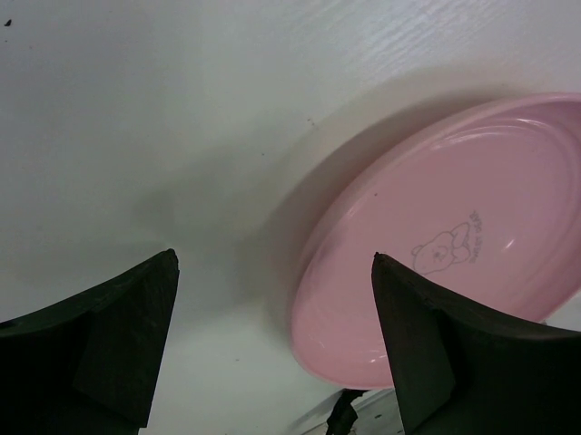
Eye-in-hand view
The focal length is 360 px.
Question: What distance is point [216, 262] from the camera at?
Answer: about 16.9 cm

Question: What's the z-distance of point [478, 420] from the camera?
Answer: about 7.2 cm

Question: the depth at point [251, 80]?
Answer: about 12.3 cm

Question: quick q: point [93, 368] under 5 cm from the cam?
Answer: nope

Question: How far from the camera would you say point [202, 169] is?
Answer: about 13.8 cm

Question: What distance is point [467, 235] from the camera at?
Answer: about 20.2 cm

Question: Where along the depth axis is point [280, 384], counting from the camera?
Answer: about 25.3 cm

